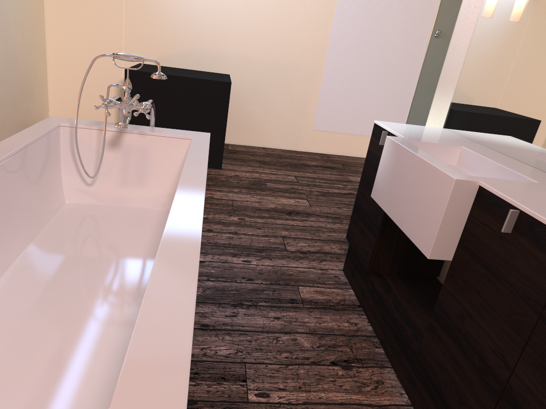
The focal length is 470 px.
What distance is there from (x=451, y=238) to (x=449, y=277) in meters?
0.13

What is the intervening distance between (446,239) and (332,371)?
727 millimetres

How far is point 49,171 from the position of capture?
7.01 ft

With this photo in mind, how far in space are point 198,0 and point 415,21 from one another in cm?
228

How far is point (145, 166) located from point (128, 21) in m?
3.06

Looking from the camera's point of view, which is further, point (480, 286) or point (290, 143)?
point (290, 143)

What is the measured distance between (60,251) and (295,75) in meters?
3.84

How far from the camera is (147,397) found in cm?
70

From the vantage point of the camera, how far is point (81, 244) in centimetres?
191

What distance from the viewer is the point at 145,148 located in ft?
7.69

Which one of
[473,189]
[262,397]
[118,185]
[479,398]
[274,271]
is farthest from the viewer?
[274,271]

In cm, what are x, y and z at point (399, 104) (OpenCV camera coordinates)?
(143, -134, 535)

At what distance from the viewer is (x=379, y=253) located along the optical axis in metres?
2.18

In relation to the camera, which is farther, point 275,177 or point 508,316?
point 275,177

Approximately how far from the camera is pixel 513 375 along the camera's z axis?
1172mm

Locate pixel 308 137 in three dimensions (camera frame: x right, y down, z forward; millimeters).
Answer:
(411, -987, 5399)

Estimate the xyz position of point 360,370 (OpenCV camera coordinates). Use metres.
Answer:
(0.35, 0.59, 1.88)

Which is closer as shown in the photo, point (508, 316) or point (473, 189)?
point (508, 316)

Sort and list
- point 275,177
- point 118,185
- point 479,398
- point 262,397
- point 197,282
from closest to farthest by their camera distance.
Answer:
point 197,282
point 479,398
point 262,397
point 118,185
point 275,177

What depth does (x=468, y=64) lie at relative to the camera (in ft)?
7.27

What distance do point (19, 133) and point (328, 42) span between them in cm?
379

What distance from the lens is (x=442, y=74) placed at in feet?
8.17

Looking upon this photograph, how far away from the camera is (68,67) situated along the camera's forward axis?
4.84 meters
